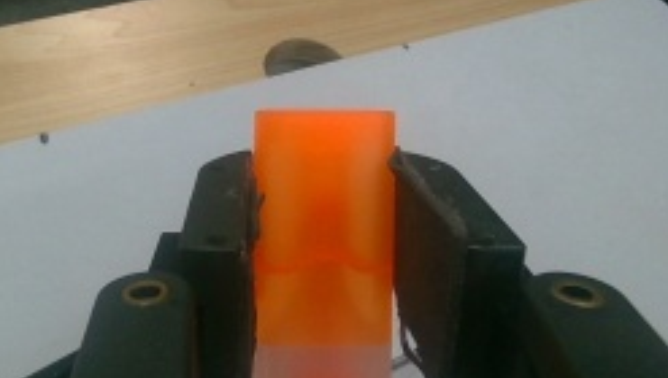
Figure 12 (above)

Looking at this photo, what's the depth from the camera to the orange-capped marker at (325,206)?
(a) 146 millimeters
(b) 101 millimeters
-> b
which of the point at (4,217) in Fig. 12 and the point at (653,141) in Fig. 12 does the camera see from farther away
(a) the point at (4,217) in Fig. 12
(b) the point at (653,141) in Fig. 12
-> b
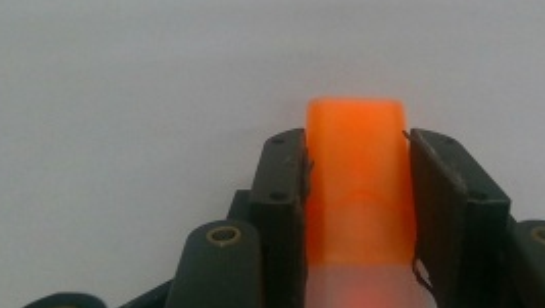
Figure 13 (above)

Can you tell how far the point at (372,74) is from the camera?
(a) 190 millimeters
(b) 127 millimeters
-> b
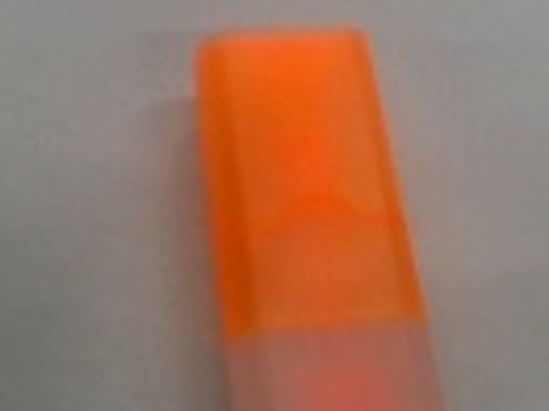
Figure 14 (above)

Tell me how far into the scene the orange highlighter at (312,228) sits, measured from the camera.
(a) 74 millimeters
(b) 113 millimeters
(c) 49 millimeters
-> b
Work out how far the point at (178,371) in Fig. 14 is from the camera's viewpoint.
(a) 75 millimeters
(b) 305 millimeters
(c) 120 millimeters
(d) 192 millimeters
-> c
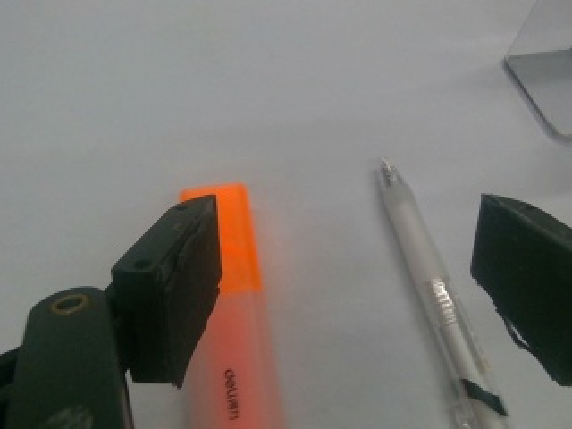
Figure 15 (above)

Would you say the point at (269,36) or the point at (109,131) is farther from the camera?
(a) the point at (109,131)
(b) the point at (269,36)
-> b
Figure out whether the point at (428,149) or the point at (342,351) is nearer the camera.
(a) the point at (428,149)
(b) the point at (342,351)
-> b
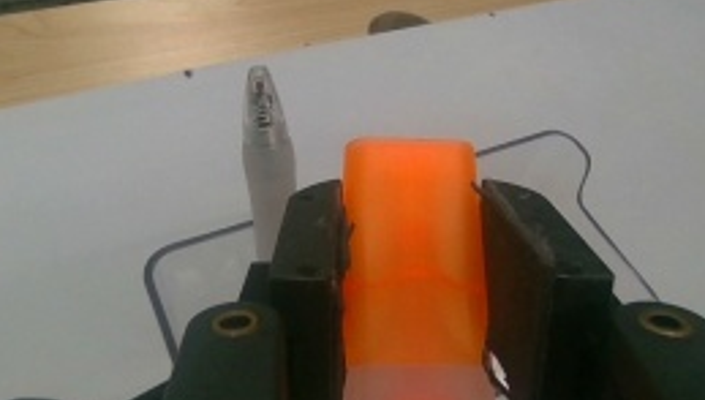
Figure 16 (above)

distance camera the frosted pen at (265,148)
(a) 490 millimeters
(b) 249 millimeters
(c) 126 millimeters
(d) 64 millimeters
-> c
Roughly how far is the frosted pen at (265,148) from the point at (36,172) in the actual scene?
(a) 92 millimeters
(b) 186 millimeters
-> b
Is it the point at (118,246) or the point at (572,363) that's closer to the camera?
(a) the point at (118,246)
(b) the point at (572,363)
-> b
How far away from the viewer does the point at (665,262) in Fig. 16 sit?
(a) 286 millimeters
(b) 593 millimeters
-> a
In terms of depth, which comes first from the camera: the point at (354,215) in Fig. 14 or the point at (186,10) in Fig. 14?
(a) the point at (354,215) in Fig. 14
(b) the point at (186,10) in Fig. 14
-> a
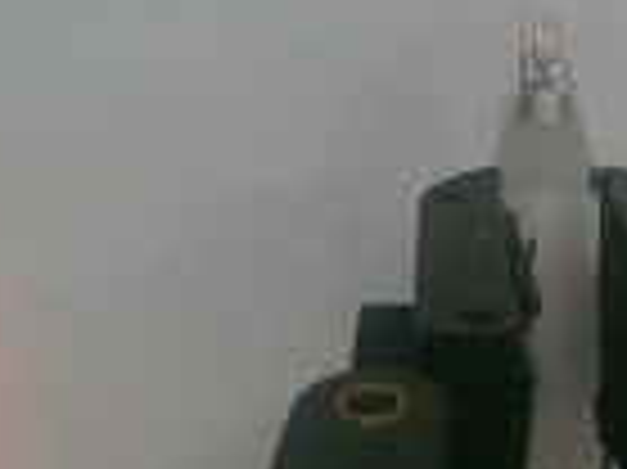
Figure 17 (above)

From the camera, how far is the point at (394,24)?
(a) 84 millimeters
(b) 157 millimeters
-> b
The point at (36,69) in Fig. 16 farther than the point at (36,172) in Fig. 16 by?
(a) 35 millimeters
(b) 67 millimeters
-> b
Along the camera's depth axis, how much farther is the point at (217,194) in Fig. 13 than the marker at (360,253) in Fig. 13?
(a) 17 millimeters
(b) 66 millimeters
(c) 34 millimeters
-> c
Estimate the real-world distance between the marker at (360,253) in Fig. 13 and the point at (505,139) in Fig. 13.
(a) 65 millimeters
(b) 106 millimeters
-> a
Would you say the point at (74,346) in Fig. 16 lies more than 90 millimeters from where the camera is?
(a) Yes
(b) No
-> a
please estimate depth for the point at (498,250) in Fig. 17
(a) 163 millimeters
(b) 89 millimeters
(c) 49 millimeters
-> b
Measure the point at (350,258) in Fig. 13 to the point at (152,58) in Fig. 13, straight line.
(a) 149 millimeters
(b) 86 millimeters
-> b
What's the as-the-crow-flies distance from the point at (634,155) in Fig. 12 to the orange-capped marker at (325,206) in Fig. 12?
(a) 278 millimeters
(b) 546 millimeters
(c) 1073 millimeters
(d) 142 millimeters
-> a
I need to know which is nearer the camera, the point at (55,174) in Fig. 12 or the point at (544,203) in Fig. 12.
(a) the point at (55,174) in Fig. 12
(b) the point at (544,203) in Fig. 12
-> a
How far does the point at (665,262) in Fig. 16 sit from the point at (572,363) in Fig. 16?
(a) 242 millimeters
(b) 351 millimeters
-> a
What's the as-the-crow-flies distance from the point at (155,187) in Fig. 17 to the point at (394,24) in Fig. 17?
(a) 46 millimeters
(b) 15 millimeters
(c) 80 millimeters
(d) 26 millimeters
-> a
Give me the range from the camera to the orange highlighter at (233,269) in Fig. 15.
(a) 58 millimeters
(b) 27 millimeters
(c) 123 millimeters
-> c
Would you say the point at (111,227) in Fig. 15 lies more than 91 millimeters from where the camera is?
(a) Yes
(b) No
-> a
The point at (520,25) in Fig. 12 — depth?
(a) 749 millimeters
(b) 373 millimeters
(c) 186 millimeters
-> b
